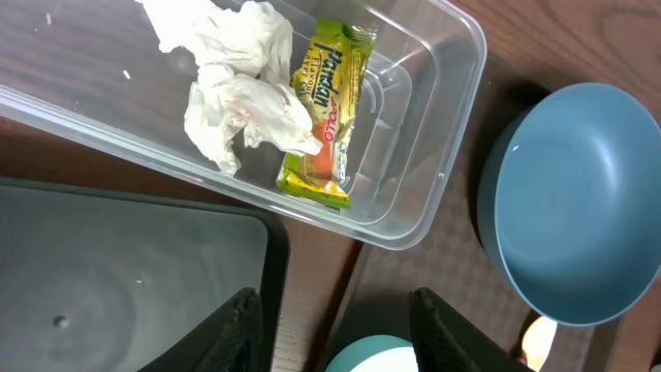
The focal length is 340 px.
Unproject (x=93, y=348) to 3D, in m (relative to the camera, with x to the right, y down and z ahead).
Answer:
(-0.159, 0.107, 0.220)

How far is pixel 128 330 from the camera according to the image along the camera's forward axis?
226 millimetres

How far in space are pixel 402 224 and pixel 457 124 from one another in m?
0.062

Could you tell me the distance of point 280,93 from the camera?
0.201 metres

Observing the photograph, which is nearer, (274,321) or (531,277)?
(274,321)

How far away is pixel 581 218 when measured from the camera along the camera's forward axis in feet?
1.089

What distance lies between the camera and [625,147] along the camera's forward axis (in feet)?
1.018

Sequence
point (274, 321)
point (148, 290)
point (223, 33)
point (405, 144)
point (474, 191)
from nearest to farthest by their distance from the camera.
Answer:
1. point (223, 33)
2. point (148, 290)
3. point (274, 321)
4. point (405, 144)
5. point (474, 191)

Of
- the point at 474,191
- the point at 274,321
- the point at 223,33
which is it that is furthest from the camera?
the point at 474,191

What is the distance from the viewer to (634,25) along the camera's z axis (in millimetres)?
353

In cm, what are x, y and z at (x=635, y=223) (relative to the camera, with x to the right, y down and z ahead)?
(29.1, 3.6, 31.9)

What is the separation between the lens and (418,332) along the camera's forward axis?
0.087 m

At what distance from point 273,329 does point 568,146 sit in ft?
1.034

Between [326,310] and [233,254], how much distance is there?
0.282ft

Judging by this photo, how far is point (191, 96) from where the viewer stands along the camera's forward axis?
20.4 centimetres

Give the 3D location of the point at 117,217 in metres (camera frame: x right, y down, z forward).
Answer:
(-0.144, 0.021, 0.222)

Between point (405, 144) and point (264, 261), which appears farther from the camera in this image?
point (405, 144)

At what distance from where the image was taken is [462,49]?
188 millimetres

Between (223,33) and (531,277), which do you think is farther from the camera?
(531,277)

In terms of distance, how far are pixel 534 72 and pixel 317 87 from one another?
224 mm

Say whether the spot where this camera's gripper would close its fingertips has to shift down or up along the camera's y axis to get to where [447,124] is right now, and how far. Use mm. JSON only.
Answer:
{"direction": "up", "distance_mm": 68}

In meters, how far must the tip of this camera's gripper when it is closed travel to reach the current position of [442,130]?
0.129

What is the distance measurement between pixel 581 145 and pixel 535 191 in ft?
0.214

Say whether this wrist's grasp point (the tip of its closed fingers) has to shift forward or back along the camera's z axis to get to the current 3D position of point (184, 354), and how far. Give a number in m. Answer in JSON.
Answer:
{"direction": "back", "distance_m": 0.036}

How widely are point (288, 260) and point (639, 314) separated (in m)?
0.399

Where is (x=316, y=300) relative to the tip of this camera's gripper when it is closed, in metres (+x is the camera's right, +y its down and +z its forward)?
(-0.012, 0.055, 0.168)

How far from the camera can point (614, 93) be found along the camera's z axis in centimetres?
27.9
